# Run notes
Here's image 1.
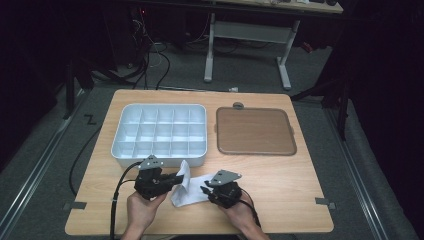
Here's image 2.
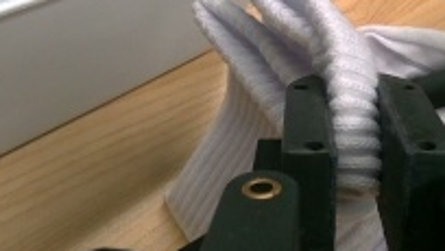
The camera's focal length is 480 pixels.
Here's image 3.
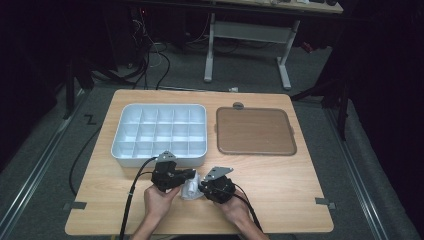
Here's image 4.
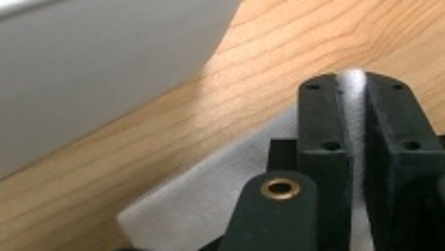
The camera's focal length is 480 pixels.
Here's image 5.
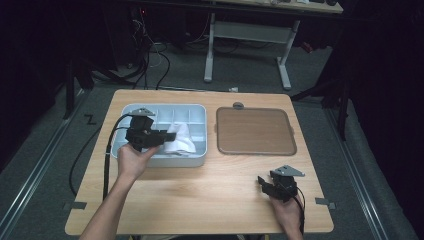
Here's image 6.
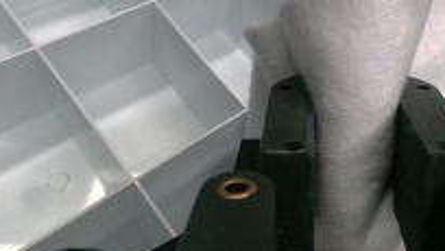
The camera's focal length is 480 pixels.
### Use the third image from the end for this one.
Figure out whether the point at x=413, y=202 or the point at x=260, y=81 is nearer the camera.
the point at x=413, y=202

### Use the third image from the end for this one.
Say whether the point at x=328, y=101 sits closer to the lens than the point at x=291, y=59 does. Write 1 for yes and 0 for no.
1

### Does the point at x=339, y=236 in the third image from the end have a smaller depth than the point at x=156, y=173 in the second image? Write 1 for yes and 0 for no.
1

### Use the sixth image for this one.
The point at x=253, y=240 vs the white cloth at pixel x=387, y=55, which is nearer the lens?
the point at x=253, y=240

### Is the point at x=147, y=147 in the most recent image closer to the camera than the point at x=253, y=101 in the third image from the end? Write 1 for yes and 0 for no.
0

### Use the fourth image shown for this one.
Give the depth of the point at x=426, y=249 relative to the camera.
8.0 cm

